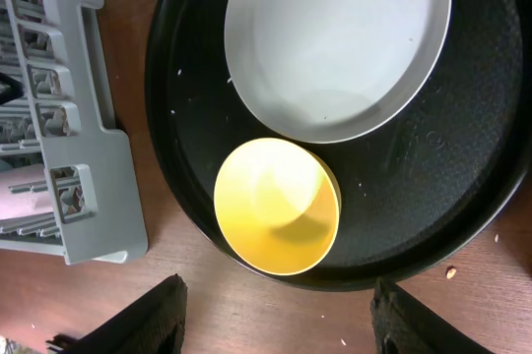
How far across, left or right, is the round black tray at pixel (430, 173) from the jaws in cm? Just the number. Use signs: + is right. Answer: 12.0
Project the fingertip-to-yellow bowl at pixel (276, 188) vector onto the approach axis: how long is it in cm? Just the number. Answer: 21.0
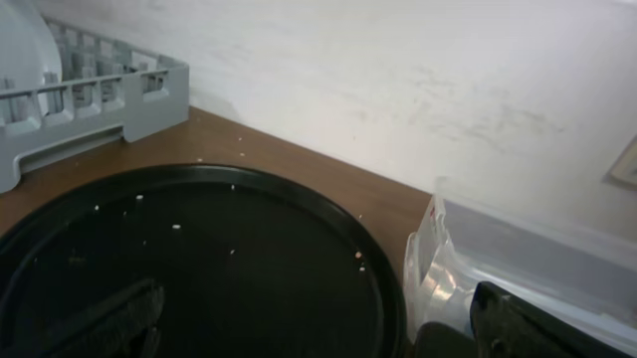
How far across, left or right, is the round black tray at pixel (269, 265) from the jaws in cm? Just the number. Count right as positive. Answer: -5.0
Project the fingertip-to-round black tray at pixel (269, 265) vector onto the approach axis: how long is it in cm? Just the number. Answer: 20.1
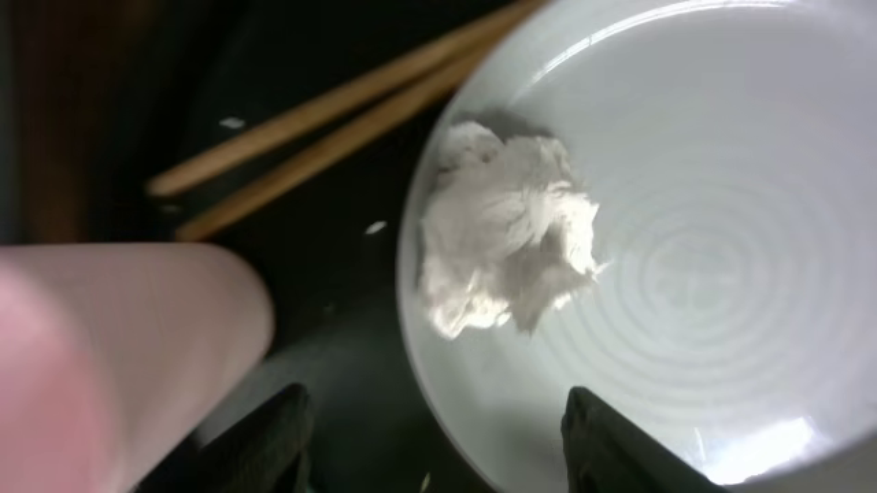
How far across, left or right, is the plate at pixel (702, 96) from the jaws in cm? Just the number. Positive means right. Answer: 8.4
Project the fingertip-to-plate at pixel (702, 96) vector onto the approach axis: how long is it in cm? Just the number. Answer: 7.4
